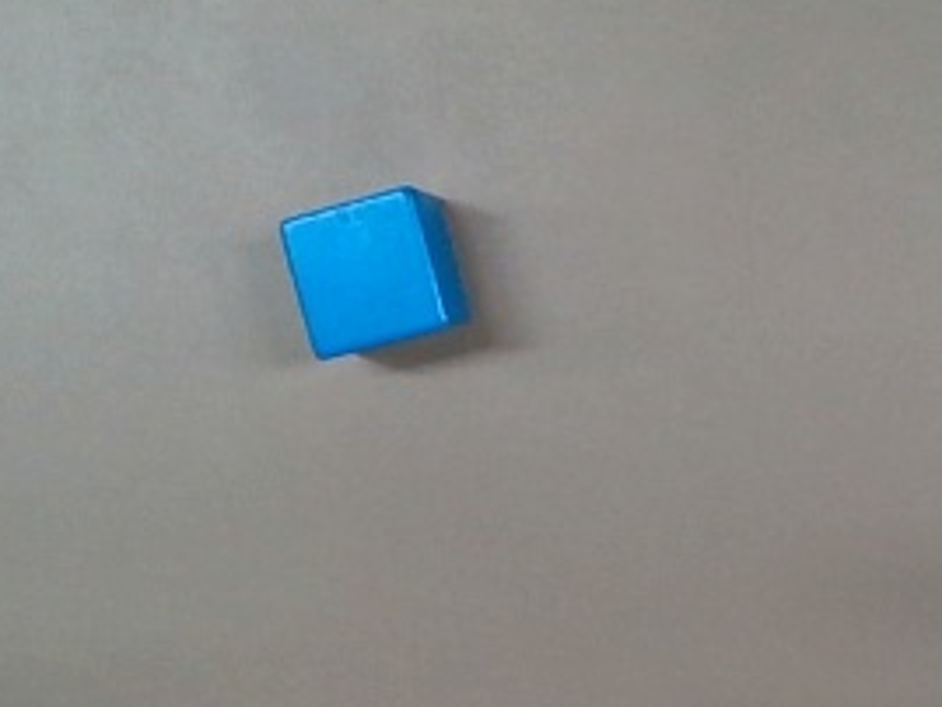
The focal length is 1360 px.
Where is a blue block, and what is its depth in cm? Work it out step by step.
Pixel: (376, 260)
Endpoints: (355, 199), (394, 341)
Apparent span = sqrt((394 - 355)^2 + (341 - 199)^2) = 147 px
Actual span: about 5.0 cm
Depth = focal length * actual span / apparent span = 1360 * 5.0 / 147 = 46.3 cm
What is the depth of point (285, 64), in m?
0.51
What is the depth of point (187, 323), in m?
0.52
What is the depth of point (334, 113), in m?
0.51
